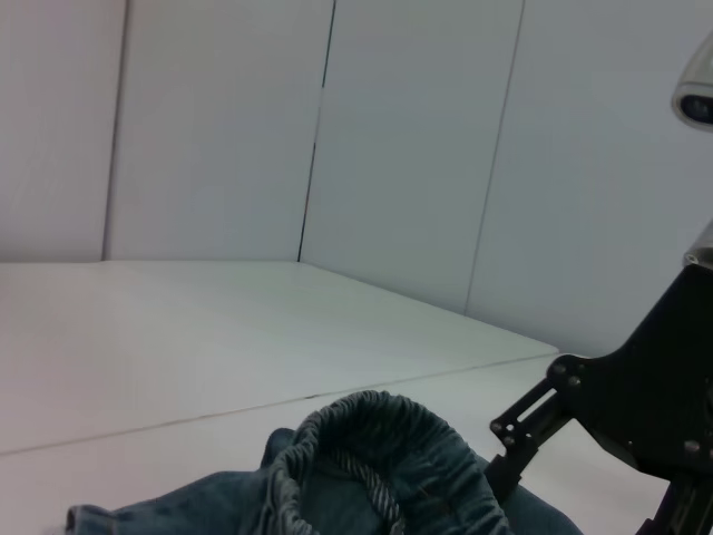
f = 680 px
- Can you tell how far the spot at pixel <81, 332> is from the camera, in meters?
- 0.70 m
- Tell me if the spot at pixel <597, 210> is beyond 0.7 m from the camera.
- yep
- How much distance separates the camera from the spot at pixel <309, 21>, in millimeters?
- 1241 mm
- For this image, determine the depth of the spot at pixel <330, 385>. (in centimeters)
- 65 cm
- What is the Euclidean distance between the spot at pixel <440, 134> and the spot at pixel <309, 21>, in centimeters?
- 34 cm
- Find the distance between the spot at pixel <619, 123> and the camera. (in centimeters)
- 91 cm
